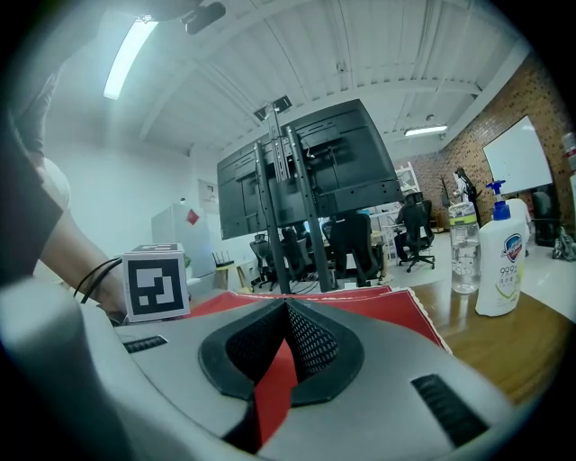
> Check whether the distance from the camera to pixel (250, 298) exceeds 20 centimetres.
yes
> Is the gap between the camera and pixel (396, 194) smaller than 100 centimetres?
yes
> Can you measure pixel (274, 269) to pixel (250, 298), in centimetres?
Roughly 236 centimetres in a straight line.
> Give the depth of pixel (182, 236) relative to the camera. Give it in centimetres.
Roughly 135 centimetres from the viewpoint.
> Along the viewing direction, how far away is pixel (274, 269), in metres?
Looks like 2.76 metres.
